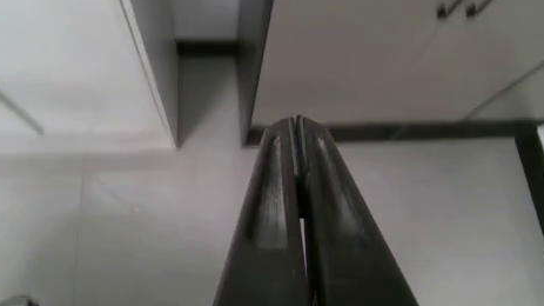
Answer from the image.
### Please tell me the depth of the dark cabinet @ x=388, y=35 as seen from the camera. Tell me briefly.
685 mm from the camera.

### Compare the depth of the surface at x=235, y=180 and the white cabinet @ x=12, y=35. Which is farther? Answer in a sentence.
The surface at x=235, y=180 is farther.

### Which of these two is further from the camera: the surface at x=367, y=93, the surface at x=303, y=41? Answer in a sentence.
The surface at x=367, y=93 is further.

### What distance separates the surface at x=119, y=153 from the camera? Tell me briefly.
Around 1103 mm.

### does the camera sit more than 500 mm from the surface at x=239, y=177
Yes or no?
Yes.

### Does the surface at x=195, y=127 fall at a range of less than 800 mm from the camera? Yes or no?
No.

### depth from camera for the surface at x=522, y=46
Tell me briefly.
Depth: 790 mm.

